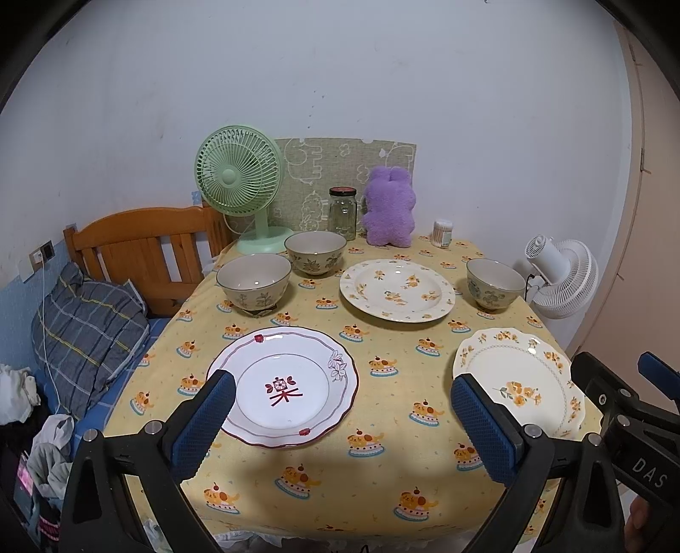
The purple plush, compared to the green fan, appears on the right side in the image.
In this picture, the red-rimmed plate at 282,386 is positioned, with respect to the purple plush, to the left.
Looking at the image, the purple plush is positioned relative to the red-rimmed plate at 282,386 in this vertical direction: up.
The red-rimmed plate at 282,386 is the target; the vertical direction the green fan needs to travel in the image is down.
